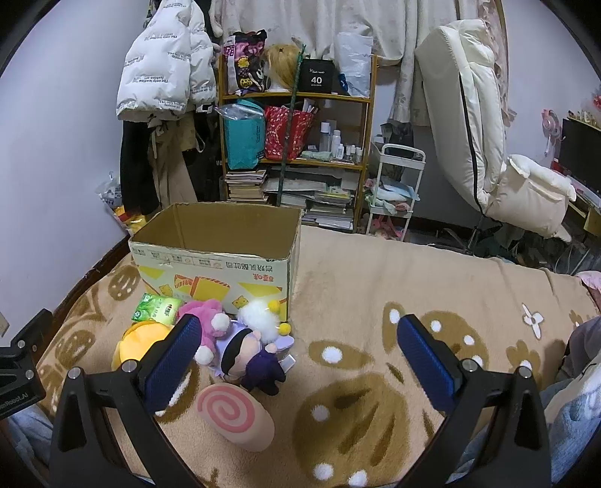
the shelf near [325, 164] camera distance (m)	1.012
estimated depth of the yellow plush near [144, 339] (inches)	8.4
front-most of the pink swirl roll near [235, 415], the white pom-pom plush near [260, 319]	pink swirl roll
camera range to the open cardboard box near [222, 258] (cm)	26.6
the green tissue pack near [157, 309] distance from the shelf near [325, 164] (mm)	930
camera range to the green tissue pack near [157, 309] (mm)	282
